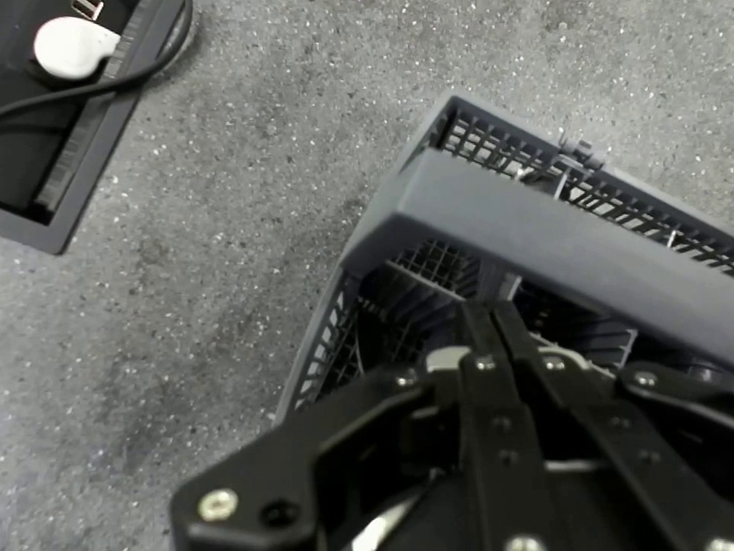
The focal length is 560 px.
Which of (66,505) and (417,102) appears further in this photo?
(417,102)

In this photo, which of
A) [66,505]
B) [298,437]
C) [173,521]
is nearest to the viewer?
[173,521]

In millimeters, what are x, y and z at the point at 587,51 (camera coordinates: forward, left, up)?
(363, -144, 146)

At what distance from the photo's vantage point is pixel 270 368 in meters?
0.315

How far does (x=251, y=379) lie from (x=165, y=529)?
9.40 inches

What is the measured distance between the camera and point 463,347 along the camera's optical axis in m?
0.145

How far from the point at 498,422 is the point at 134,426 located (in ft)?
0.859

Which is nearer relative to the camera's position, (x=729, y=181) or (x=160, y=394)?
(x=160, y=394)

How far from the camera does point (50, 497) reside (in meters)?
0.297

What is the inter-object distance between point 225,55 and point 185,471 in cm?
24.3

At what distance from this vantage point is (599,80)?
1.182 ft

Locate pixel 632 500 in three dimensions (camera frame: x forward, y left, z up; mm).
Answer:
(81, -39, -33)

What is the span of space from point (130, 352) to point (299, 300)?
0.315 feet

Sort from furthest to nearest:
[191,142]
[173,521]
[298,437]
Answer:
[191,142] → [298,437] → [173,521]

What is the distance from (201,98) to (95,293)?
0.424 feet

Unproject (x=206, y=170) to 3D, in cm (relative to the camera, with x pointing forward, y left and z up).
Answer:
(33.2, 9.4, 6.2)

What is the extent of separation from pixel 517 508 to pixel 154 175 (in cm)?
30.5

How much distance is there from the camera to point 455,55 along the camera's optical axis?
0.355 metres

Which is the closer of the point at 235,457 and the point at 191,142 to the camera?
the point at 235,457

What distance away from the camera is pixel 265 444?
99 millimetres

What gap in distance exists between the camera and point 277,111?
13.41 inches

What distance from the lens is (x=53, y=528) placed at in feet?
0.967

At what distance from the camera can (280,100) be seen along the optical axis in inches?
13.46
